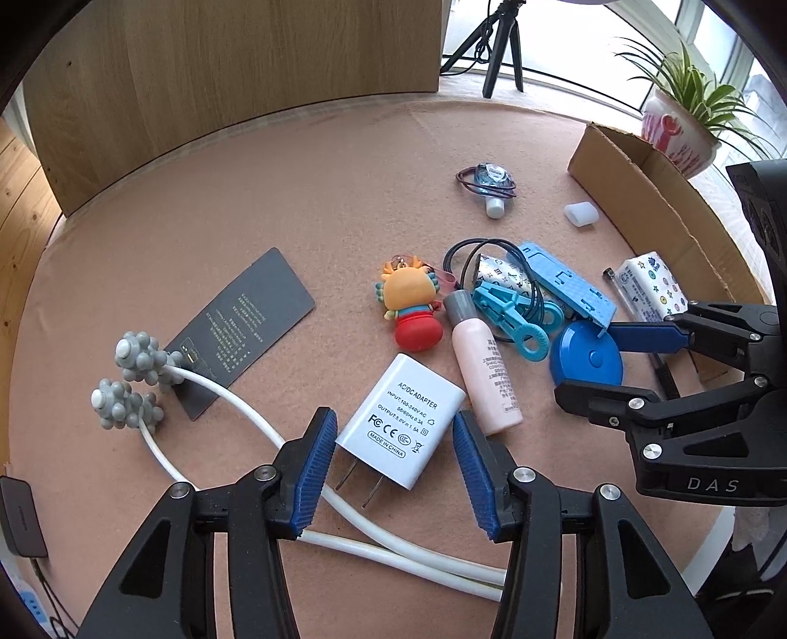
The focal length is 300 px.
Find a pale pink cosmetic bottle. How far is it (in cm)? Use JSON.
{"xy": [484, 373], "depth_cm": 12.9}
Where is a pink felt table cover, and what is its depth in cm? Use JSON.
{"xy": [305, 196], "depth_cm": 19.6}
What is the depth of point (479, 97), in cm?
32.8
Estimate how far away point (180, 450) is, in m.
0.12
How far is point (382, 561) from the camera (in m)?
0.10
